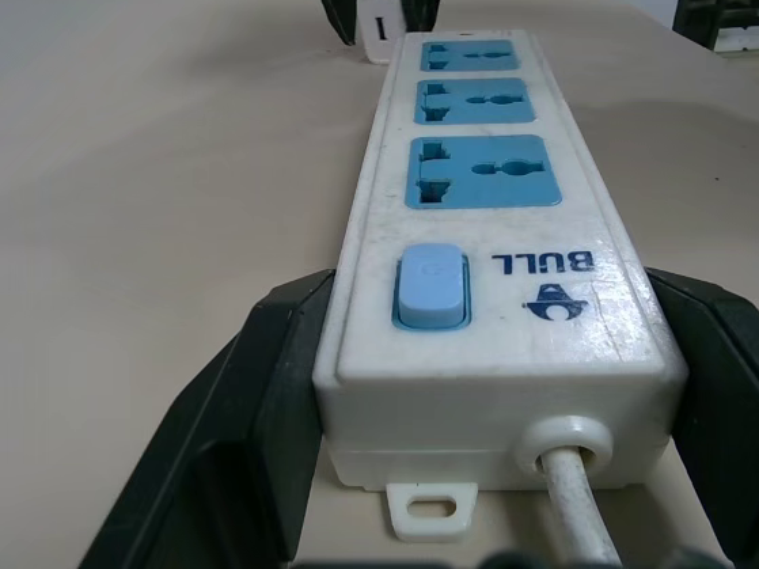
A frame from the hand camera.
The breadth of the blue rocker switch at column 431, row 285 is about 1.2 cm.
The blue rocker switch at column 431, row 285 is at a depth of 8.5 cm.
